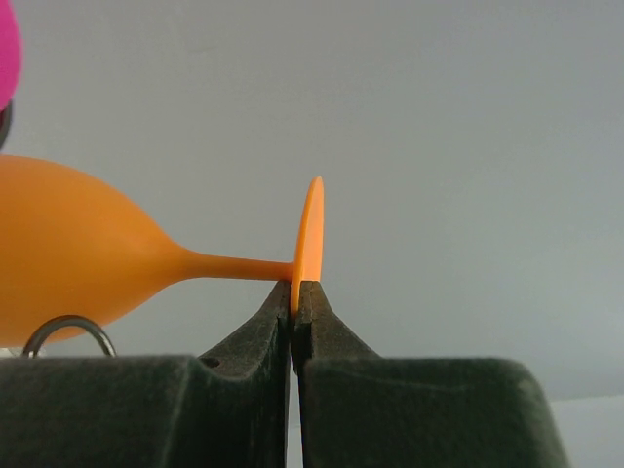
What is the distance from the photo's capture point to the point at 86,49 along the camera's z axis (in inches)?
13.78

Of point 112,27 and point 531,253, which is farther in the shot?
point 531,253

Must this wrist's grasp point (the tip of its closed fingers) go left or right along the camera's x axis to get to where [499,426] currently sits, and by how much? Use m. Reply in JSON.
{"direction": "right", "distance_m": 0.022}

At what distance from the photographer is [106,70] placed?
0.359 m

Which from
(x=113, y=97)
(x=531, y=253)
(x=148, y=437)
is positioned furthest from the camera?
(x=531, y=253)

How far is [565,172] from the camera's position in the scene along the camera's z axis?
39.9 centimetres

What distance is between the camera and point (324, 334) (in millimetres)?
88

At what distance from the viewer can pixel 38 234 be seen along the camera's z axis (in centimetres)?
12.8

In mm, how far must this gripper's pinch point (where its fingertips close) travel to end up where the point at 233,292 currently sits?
352

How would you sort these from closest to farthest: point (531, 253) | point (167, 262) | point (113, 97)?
point (167, 262) → point (113, 97) → point (531, 253)

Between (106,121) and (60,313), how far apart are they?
30.6 cm

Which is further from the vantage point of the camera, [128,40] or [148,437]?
[128,40]

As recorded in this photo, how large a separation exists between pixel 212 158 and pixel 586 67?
1.211 feet

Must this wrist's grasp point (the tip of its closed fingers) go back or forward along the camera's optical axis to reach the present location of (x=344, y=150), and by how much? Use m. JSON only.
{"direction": "forward", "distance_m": 0.247}

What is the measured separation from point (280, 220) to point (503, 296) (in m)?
0.294

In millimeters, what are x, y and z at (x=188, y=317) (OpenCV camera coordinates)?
(-165, 107, 504)

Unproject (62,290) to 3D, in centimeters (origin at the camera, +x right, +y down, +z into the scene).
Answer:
(-8.8, 1.9, 13.3)

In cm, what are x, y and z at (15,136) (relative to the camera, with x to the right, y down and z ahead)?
(-30.5, -10.2, 38.7)

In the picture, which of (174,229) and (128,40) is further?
(174,229)

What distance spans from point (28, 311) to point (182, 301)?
1.212 feet

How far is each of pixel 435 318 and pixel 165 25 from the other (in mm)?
445

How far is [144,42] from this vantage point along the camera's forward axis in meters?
0.348

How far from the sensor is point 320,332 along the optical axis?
0.090 metres

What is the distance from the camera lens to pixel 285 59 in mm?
356

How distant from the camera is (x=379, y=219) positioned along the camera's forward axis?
17.04 inches

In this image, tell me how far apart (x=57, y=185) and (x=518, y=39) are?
379 millimetres

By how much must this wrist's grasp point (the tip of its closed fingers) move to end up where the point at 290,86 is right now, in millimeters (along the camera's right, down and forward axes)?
(-16, -161, 217)
